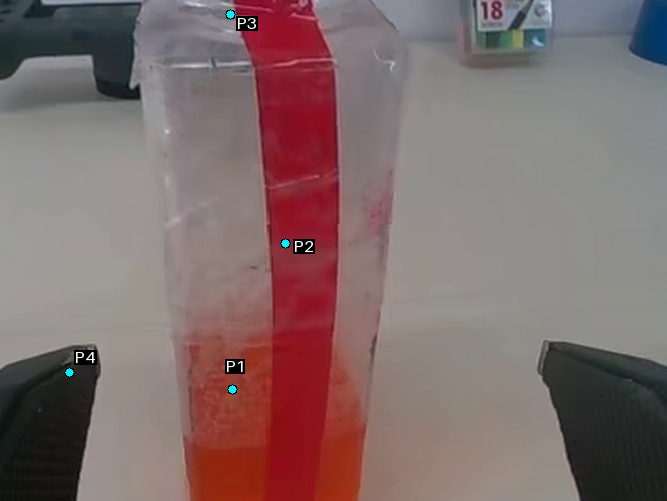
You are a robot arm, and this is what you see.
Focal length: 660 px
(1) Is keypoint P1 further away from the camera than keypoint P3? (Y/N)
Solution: Y.
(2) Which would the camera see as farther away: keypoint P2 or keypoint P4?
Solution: Keypoint P2.
